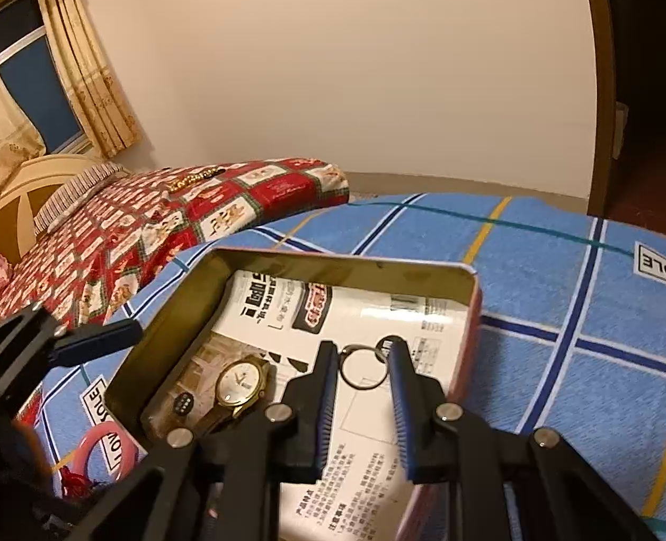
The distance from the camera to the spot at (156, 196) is 0.682 m.
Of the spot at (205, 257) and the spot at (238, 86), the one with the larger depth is the spot at (238, 86).
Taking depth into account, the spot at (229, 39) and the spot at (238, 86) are 0.280 m apart.
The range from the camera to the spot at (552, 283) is 0.160 m.
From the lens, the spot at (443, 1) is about 0.743 m away.
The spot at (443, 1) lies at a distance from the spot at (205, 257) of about 1.103 m.
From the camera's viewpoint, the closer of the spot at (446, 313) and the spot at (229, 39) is the spot at (446, 313).
